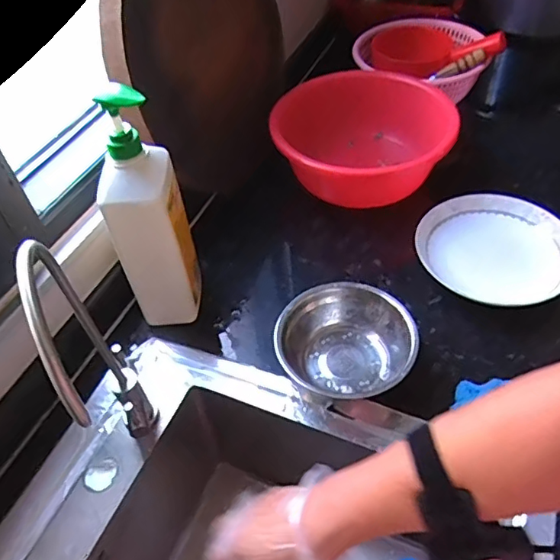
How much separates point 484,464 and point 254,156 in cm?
59.3

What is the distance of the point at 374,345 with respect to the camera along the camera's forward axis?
2.128ft

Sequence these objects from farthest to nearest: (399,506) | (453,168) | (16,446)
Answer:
1. (453,168)
2. (16,446)
3. (399,506)

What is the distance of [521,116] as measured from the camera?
3.978 feet

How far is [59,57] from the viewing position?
81.8 cm

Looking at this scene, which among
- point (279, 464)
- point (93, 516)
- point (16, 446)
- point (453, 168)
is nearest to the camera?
point (93, 516)

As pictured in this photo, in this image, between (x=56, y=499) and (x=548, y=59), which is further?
(x=548, y=59)

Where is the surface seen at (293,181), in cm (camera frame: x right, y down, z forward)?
(2.1, -15.3, 82.1)

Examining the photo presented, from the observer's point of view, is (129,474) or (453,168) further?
(453,168)

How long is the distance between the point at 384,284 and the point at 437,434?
1.265 feet

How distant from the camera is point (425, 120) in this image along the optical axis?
2.843 ft

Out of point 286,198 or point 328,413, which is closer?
point 328,413

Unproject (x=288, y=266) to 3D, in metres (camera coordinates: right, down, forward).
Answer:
(0.011, -0.019, 0.758)

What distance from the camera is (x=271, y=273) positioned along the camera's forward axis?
75.2cm

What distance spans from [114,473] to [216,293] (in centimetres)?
26.0

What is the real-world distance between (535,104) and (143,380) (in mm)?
1053

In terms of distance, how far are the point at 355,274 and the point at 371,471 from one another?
1.285 ft

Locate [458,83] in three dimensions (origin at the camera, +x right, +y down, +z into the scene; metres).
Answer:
(0.311, -0.343, 0.927)

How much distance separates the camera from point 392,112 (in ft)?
2.996

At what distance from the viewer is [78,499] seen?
55.6 cm

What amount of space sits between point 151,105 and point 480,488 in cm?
59.8

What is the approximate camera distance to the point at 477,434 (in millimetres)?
327

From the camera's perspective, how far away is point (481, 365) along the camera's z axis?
0.627 meters
